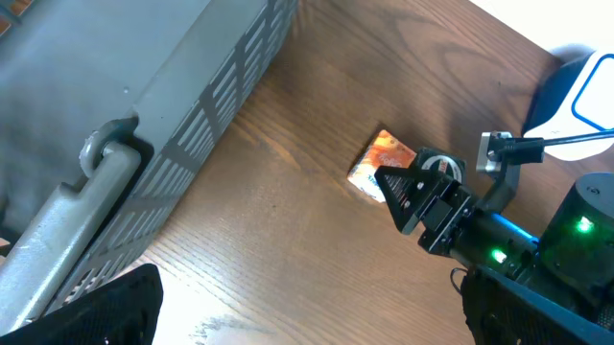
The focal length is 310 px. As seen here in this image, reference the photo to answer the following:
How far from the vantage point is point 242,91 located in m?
0.297

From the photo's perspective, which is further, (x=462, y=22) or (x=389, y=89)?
(x=462, y=22)

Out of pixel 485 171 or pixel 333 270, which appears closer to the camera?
pixel 485 171

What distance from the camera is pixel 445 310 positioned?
0.394 metres

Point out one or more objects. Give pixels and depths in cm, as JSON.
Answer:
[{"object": "packet", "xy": [381, 158], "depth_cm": 37.3}]

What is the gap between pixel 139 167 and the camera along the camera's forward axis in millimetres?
168

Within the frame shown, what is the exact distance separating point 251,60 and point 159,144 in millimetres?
116

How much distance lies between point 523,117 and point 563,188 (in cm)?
11.8

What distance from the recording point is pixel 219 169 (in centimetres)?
36.9

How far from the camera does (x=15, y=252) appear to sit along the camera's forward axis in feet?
0.457

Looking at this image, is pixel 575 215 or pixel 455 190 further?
pixel 455 190

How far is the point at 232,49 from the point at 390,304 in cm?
34.1

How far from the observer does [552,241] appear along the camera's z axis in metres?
0.208

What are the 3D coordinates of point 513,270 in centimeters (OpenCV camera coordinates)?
(15.6, 7.4, 23.6)

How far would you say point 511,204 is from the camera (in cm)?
42.9

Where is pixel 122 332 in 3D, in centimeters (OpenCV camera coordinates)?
(-5.0, 4.3, 8.3)

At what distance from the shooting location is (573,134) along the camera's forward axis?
1.310ft

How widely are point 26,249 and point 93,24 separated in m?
0.333
